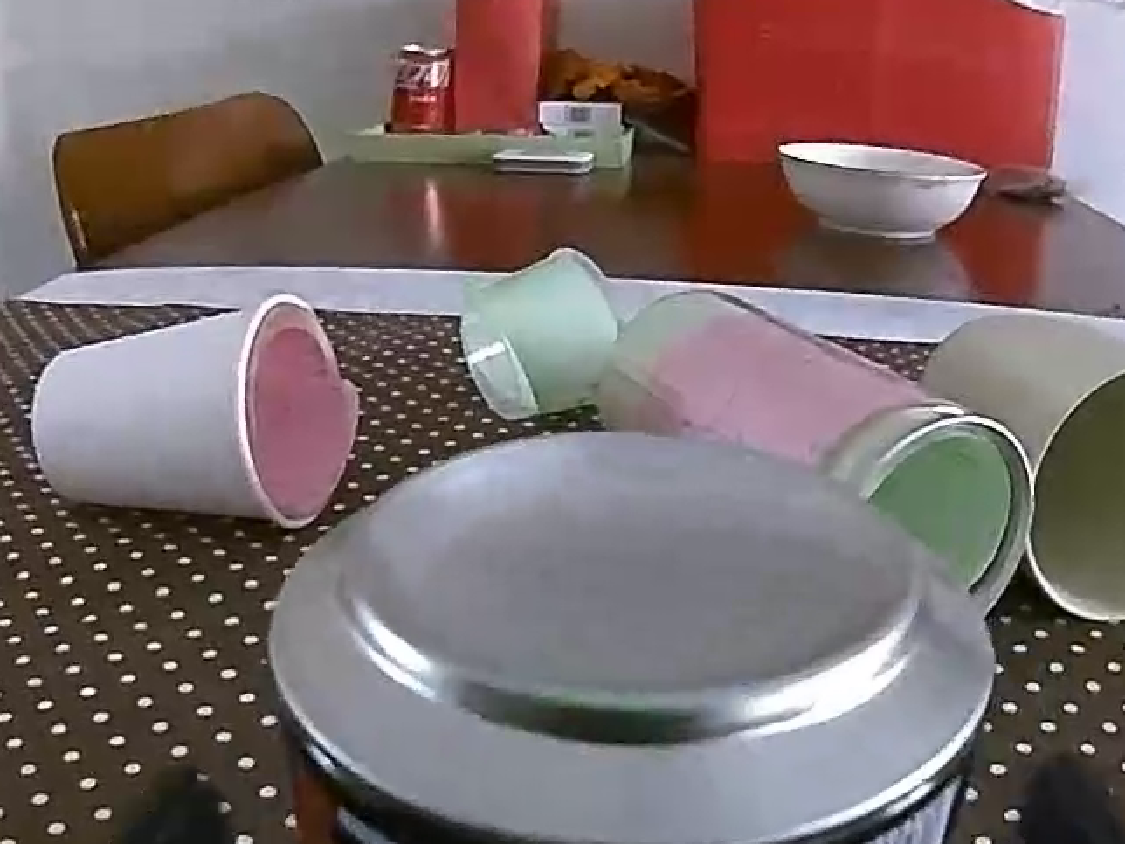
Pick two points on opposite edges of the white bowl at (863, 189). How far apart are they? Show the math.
True size: about 14.6 cm
Opposite edges: (786, 181), (970, 204)
Size in pixels = sqrt((970 - 786)^2 + (204 - 181)^2) = 185 px
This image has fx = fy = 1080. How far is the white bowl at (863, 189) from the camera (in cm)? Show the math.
Depth = focal length * true size / size in pixels = 1080 * 14.6 / 185 = 85.2 cm
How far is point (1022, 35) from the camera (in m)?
1.066
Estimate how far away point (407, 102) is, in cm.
117.0
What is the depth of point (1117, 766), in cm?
23.5
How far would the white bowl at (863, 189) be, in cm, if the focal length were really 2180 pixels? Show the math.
Depth = focal length * true size / size in pixels = 2180 * 14.6 / 185 = 172.0 cm
